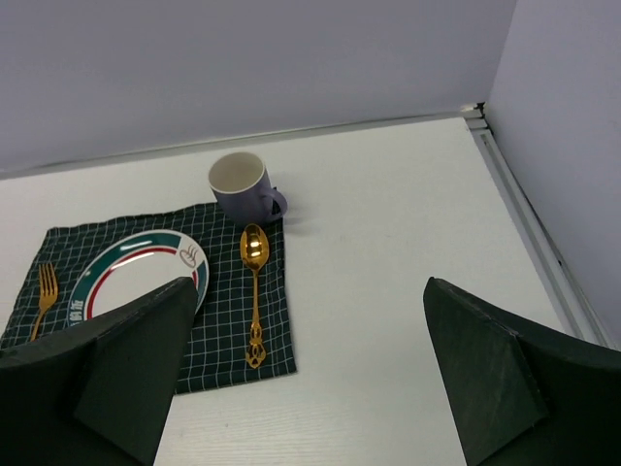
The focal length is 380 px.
> Do I correct left or right to get aligned with the spoon at pixel (253,291)?
left
> Which side of the fingers is the mug at pixel (244,187) on, and how far over? Report lengths in cm.
8.9cm to the left
> Robot self-check: advance 70cm in gripper direction; still short of the mug at pixel (244,187)?
no
